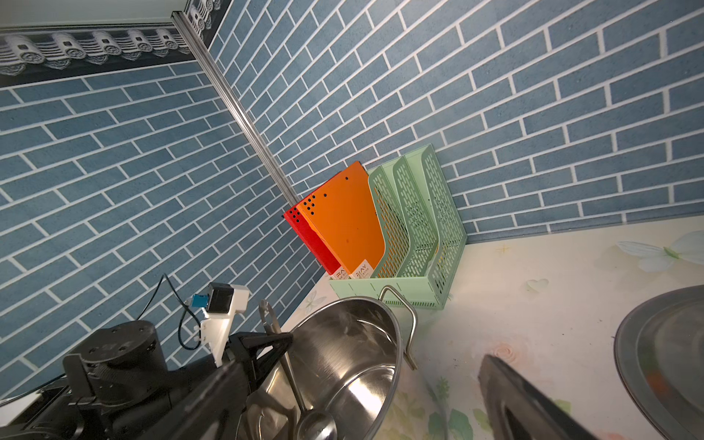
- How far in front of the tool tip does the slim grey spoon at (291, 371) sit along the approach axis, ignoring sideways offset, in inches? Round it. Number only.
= 8
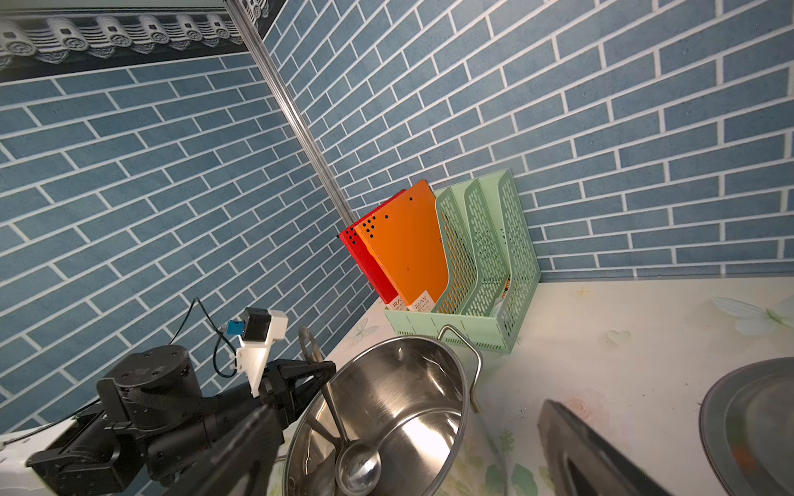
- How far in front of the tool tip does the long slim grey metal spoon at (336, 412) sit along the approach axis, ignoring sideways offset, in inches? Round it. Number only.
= 9
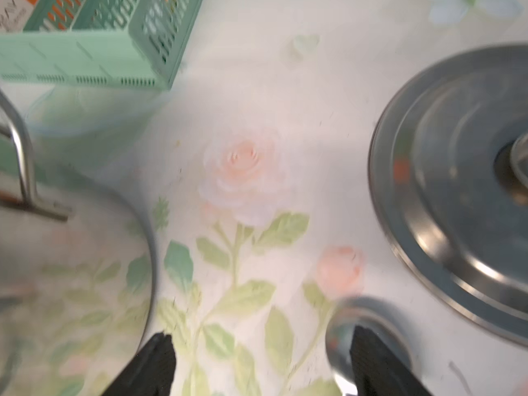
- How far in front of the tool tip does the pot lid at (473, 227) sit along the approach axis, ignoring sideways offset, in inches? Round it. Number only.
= 5
